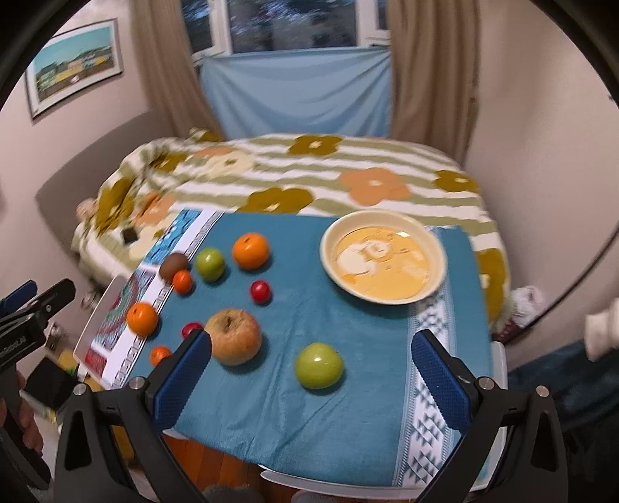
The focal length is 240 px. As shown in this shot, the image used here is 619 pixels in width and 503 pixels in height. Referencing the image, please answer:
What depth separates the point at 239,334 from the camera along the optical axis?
24.8cm

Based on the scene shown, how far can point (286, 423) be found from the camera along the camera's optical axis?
22.9cm

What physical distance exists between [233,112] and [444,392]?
186.0cm

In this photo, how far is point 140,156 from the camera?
0.859 m

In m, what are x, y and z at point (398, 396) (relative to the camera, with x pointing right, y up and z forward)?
(0.106, -0.159, 0.241)

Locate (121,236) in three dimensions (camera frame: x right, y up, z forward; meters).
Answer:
(-0.808, 0.118, 0.776)

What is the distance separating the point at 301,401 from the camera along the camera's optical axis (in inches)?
9.73

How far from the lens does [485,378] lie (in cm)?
6.4

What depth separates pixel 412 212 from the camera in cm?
75.3

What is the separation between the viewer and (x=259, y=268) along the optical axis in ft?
1.272

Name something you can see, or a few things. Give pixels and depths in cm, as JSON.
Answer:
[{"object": "table", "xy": [499, 360], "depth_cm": 21.3}]

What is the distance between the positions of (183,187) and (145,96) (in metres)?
1.080

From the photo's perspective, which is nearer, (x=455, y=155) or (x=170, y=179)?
(x=170, y=179)

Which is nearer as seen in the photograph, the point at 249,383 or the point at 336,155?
the point at 249,383

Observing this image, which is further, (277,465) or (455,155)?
(455,155)

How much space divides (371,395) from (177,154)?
150.2 cm

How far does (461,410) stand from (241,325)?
0.237 meters

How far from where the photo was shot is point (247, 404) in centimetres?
24.4
